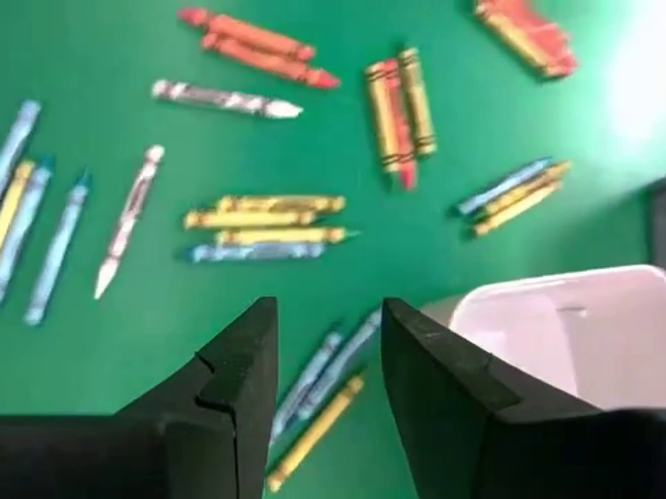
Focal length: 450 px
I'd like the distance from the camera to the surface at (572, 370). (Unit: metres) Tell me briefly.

The z-distance from the camera to the surface at (572, 370) is 0.318 metres.

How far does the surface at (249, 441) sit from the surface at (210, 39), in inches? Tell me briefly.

Measured point to point, the surface at (210, 39) and the surface at (249, 441) are 11.1 inches apart.

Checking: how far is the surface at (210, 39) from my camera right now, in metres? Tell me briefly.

The distance between the lens and the surface at (210, 39) is 0.285 metres.

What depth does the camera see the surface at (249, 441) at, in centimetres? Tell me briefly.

The camera sees the surface at (249, 441) at a depth of 6.6 centimetres.

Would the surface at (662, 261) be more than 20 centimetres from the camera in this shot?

Yep.

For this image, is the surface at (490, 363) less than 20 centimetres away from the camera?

Yep.

